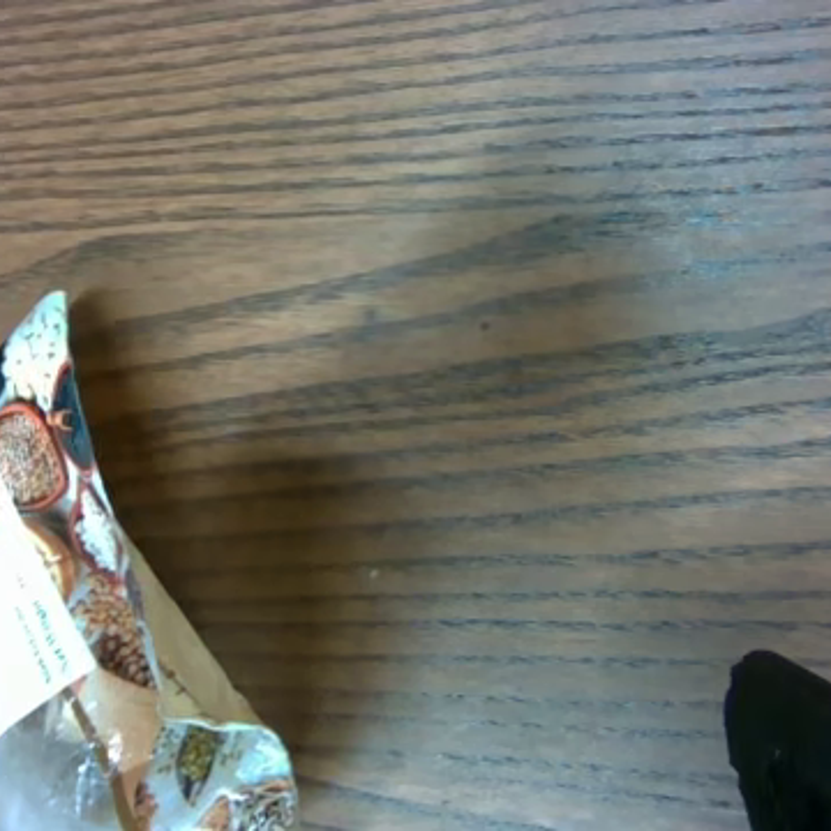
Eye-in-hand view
Operator: How far left or right of the fingertips is the packet at x=141, y=751?
Robot: That's 41 mm left.
Operator: How far must the end effector move forward until its tips are level with the packet at x=141, y=751?
Robot: About 24 mm along the axis.
Operator: Should the arm shift up or down, in the image from its camera, to be aimed at the packet at x=141, y=751?
Robot: The gripper should go down.
